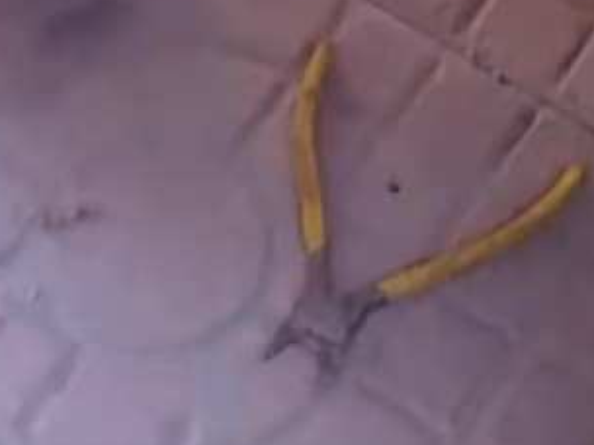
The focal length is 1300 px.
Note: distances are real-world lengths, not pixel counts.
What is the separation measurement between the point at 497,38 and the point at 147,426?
23.0 centimetres

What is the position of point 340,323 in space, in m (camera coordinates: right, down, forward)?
(0.018, 0.041, 0.536)

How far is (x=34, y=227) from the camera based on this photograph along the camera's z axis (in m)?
0.57

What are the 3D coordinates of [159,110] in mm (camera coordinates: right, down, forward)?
(-61, -50, 585)

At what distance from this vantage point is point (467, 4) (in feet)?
1.95

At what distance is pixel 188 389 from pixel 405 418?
89 mm

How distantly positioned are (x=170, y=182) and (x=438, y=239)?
118 millimetres

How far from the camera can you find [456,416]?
52.8 centimetres

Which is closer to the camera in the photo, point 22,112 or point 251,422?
point 251,422

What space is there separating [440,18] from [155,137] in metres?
0.14

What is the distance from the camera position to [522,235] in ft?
1.80

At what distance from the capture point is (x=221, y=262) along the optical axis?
55.3 centimetres

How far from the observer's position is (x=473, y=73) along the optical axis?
0.58 metres

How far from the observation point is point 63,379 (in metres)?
0.55

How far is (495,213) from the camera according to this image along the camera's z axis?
1.821 feet

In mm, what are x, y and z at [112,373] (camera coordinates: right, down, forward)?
(-75, 62, 543)

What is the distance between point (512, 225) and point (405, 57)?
9.4 cm

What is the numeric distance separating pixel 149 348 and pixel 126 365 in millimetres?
12

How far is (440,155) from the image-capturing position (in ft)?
1.86
